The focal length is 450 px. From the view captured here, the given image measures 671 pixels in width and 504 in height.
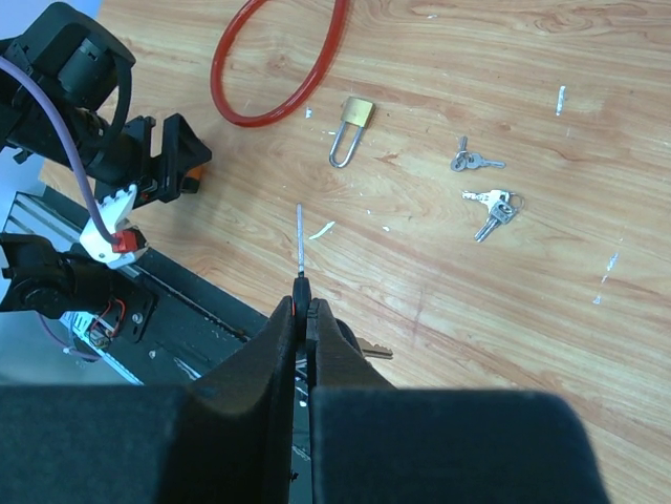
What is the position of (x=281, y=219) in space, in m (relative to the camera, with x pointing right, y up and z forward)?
(-0.060, 0.036, 0.503)

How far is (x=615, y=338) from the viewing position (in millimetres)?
348

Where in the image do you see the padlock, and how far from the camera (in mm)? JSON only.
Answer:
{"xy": [359, 110], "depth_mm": 461}

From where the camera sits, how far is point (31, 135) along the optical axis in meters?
0.37

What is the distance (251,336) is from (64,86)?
30.3 cm

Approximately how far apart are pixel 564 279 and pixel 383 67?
272 mm

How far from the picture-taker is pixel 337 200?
474 millimetres

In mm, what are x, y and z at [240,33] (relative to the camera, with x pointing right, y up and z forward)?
(-121, 279, 568)

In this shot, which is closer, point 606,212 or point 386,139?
point 606,212

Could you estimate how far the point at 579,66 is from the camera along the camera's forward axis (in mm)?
384

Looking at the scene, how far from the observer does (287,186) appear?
50.4 cm

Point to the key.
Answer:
(374, 350)

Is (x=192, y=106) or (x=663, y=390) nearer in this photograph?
(x=663, y=390)

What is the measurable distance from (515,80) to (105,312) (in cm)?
56.1

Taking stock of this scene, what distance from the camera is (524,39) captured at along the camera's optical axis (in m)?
0.41

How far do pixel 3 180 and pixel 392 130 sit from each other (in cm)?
68.0

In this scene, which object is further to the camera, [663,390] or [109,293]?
[109,293]

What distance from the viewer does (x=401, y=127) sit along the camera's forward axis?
1.479 ft

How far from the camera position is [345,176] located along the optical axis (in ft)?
1.55
